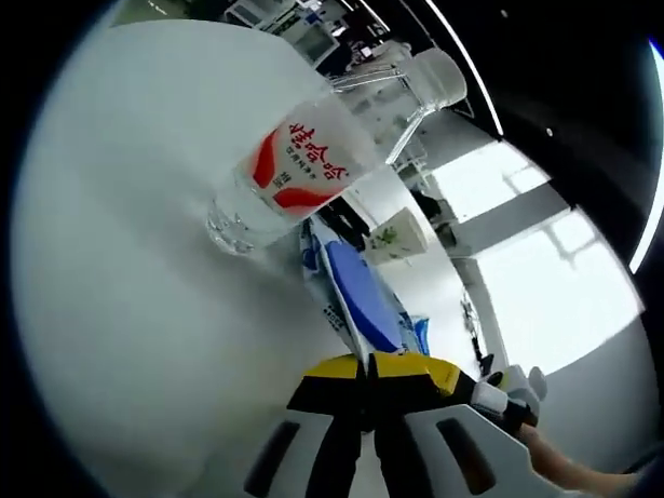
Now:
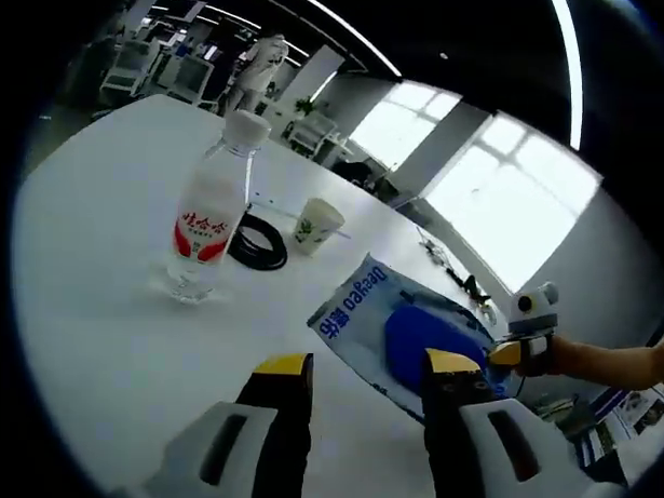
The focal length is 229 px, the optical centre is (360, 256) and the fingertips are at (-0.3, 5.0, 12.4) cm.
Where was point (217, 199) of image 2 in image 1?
[355, 131]
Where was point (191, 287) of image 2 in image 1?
[236, 231]
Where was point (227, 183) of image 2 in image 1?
[378, 119]
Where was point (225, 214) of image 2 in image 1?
[352, 158]
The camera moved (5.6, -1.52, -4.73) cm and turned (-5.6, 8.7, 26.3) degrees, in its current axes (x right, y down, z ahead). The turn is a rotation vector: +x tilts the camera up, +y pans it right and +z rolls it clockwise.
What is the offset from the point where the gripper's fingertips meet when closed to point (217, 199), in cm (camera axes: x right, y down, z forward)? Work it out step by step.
In image 1: (355, 131)
Lens distortion: large, but it mostly cancels out here
With the camera's turn undone = (355, 131) rotated by (5.6, -8.7, -26.3) degrees = (254, 121)
Parallax in y = 121 - 199 = -78 px
Pixels from centre = 121 - 256 = -135 px
Depth = (focal length * move down - pixels from centre * move ahead) / parallax = (229 * (-1.52) - (-135) * (-4.73)) / (-78) = (-348.08 - 638.55) / (-78) = -986.63 / (-78) = 12.6 cm
Right of the camera ≈ -9.4 cm
Down from the camera ≈ -3.8 cm
From the fingertips = (right, down, depth) - fingertips = (-9.4, -3.8, 12.6) - (-0.3, 5.0, 12.4) = (-9.1, -8.8, 0.2) cm
Between the fingers? no
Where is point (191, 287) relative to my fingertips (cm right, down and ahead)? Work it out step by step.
In image 1: (236, 231)
Lens distortion: too large to triangulate
Depth by eye ≈ 16.5 cm
Right of the camera ≈ -15.4 cm
Down from the camera ≈ 2.8 cm
From the fingertips = (right, down, depth) - fingertips = (-15.4, 2.8, 16.5) - (-0.3, 5.0, 12.4) = (-15.1, -2.2, 4.1) cm
Between the fingers? no
